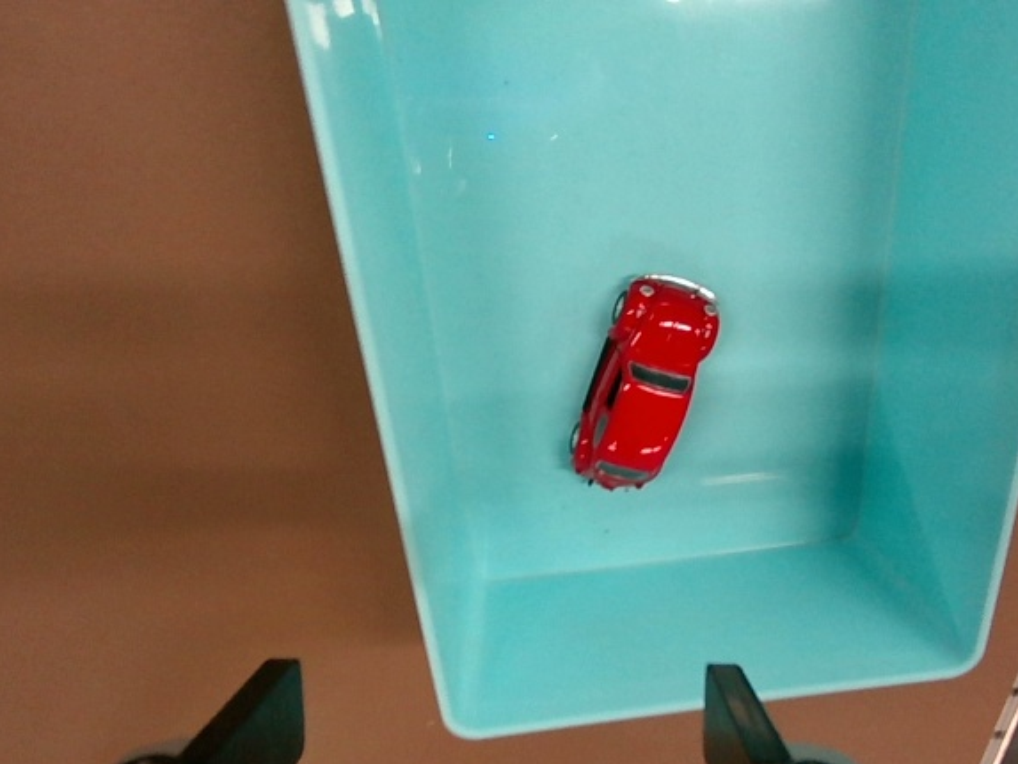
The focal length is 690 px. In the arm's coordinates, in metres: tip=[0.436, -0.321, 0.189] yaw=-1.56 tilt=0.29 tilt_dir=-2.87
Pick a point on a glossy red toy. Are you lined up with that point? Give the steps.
Glossy red toy: pixel (663, 333)
Spot straight below the gripper: (498, 400)
Gap right in the image: about 0.074 m
Gap up in the image: about 0.038 m
Image right, in the arm's axes = (cos(yaw), sin(yaw)) = (cos(-1.56), sin(-1.56)) = (0.011, -1.000)
Image up, in the arm's axes = (-sin(yaw), cos(yaw)) = (1.000, 0.011)
Move = gap right * image right + gap up * image up = 0.074 * (0.011, -1.000) + 0.038 * (1.000, 0.011) = (0.039, -0.074) m
Goal = tip + move = (0.436, -0.321) + (0.039, -0.074) = (0.475, -0.395) m
Length of the move = sqrt(0.039^2 + (-0.074)^2) = 0.084 m
Lined up (within 0.02 m)? 0.084 >= 0.02, so no
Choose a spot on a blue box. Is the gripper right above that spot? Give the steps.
Blue box: pixel (864, 167)
Spot straight below the gripper: (498, 400)
Gap right in the image: about 0.169 m
Gap up in the image: about 0.107 m
Image right, in the arm's axes = (cos(yaw), sin(yaw)) = (cos(-1.56), sin(-1.56)) = (0.011, -1.000)
Image up, in the arm's axes = (-sin(yaw), cos(yaw)) = (1.000, 0.011)
Move = gap right * image right + gap up * image up = 0.169 * (0.011, -1.000) + 0.107 * (1.000, 0.011) = (0.109, -0.168) m
Goal = tip + move = (0.436, -0.321) + (0.109, -0.168) = (0.545, -0.489) m
Length of the move = sqrt(0.109^2 + (-0.168)^2) = 0.200 m
Lined up (within 0.02 m)? 0.200 >= 0.02, so no
